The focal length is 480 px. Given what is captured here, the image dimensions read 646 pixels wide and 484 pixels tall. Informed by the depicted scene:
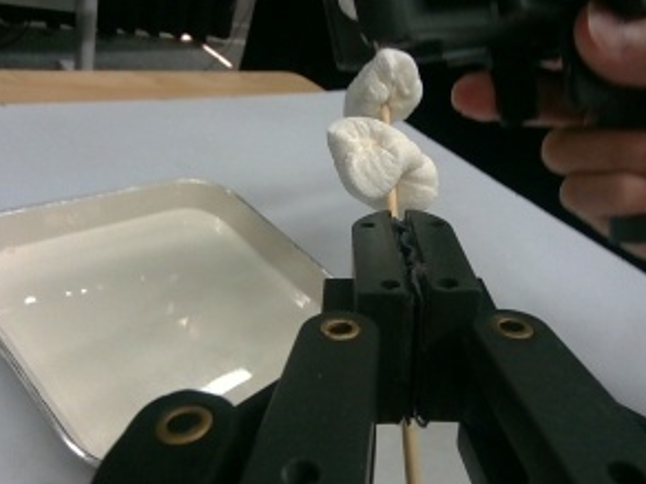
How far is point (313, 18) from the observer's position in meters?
1.217

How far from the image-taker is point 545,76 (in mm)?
184

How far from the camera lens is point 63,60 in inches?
69.03

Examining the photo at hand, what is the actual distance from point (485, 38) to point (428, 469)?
7.18 inches

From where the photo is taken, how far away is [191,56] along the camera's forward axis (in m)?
2.229

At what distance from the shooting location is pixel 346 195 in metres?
0.394

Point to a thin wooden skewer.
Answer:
(394,200)

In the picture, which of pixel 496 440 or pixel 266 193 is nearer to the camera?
pixel 496 440

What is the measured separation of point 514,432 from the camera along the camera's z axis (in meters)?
0.058

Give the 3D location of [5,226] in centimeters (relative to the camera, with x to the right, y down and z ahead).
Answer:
(-14.9, -0.7, 23.3)

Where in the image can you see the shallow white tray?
(105,290)

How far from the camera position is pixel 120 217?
278 millimetres

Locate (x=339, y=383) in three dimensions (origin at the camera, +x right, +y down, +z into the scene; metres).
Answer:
(0.002, 0.018, 0.062)

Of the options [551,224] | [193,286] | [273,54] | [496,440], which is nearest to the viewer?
[496,440]

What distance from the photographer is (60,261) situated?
0.799 feet

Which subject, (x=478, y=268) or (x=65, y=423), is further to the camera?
(x=478, y=268)

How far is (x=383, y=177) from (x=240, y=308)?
0.165 m

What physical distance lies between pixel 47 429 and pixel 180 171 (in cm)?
20.1

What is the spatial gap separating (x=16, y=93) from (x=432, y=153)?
395 millimetres
